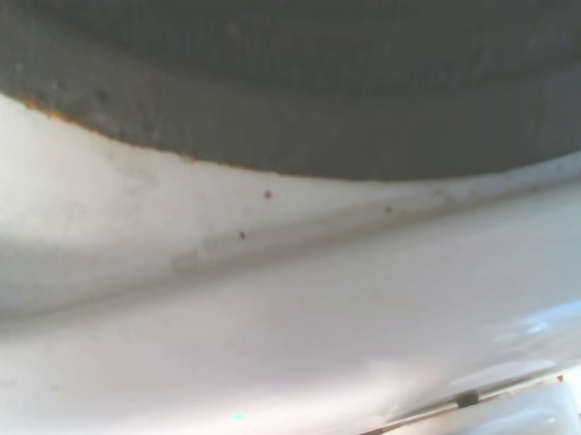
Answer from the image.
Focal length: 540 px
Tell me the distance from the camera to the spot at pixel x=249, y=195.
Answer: 95 mm
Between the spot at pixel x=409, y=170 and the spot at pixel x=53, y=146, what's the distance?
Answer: 61 mm
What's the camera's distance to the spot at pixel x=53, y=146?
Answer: 92 mm
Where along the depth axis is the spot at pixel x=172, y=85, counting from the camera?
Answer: 89 mm
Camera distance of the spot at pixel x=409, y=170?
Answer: 94 mm
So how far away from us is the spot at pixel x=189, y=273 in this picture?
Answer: 93 mm
